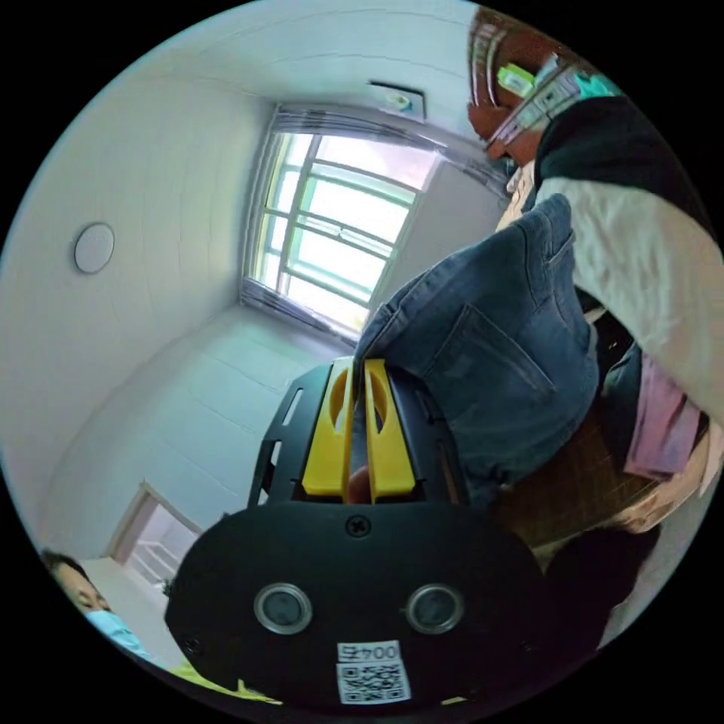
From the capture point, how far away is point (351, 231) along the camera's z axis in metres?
2.434

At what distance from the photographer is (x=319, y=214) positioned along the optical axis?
93.44 inches

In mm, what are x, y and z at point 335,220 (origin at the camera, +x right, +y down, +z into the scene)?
(-380, -1969, 2387)

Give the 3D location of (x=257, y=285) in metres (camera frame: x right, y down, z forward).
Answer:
(-1.792, -1.418, 3.146)

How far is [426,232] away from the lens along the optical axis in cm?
206.0

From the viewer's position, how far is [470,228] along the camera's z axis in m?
1.866

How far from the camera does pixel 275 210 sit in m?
2.386

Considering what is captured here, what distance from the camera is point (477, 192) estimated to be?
1.609 m

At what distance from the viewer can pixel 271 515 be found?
0.046m

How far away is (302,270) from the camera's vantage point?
3006 millimetres

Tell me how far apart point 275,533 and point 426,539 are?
0.128ft

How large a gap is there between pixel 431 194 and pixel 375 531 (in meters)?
2.724

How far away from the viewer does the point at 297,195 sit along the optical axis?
7.125 feet

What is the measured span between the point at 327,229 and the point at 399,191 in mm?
1070

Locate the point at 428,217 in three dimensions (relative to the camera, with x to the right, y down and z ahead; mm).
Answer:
(726, -1703, 1953)
